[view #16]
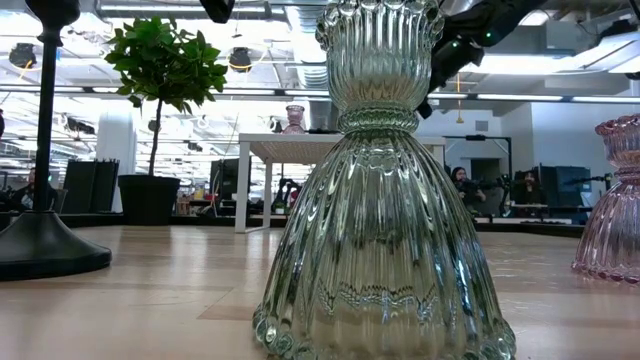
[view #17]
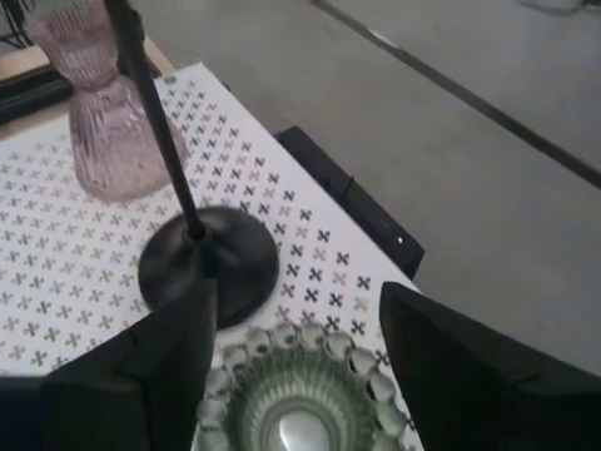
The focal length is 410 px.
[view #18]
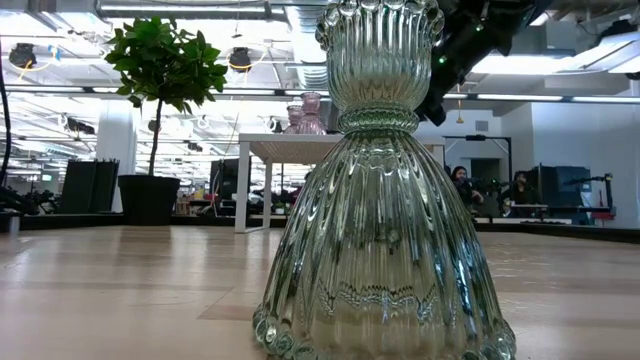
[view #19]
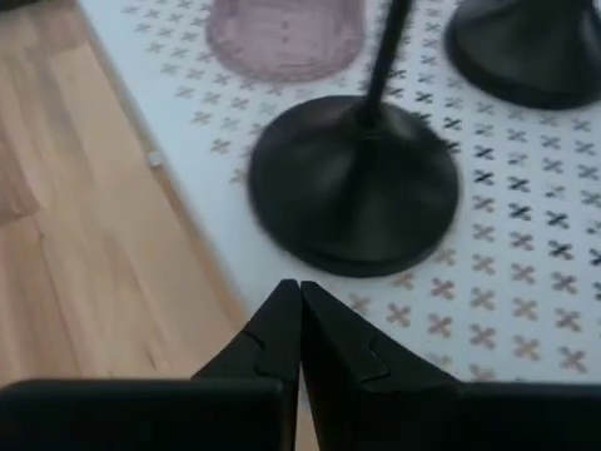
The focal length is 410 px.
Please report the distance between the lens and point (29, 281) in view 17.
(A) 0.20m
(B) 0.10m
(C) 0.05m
(A)
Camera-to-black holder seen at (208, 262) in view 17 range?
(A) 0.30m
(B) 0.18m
(B)
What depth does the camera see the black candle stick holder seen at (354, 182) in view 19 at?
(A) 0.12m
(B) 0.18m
(A)
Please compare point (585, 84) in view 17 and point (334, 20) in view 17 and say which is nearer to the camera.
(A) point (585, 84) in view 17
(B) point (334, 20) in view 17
(A)
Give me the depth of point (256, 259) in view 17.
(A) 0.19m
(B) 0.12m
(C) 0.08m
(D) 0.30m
(A)
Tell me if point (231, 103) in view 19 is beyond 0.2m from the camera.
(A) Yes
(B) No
(B)
